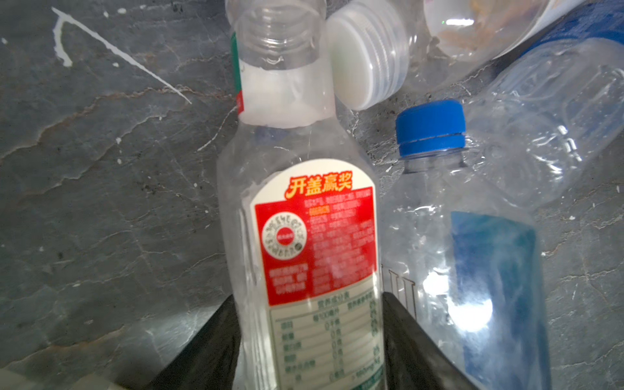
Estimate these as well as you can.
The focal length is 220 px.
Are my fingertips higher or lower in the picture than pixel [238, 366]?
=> The fingertips are higher in the picture.
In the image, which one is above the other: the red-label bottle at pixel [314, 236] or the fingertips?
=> In the image, the red-label bottle at pixel [314, 236] is above the fingertips.
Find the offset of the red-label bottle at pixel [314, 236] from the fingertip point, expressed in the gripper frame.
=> It's 0.002 metres right, 0.044 metres up and 0.008 metres back.
